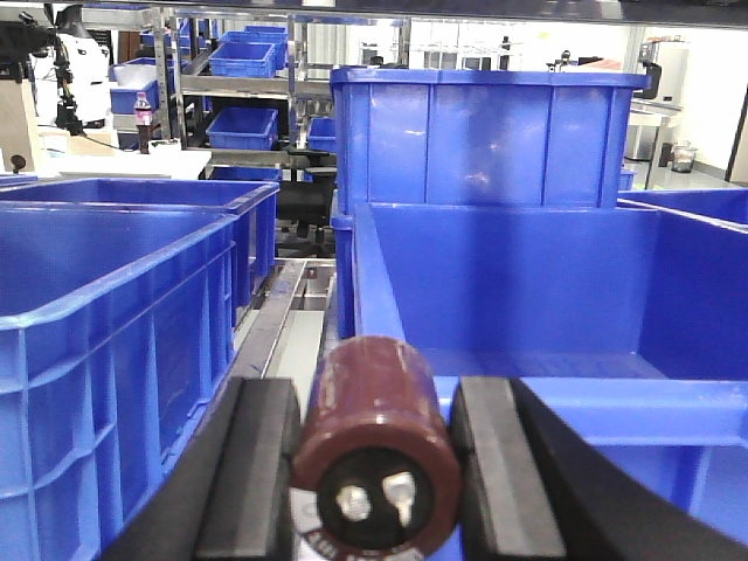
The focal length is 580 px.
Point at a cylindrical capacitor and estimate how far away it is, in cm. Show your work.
Position in the image: (375, 493)
Endpoints: (299, 448), (451, 448)
Apparent size = 451 - 299 = 152 px
Actual size: about 2.4 cm
Distance from the camera = focal length * actual size / apparent size = 580 * 2.4 / 152 = 9.2 cm
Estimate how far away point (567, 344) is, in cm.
66.4
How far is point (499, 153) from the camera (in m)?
0.648
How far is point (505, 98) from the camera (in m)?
0.633
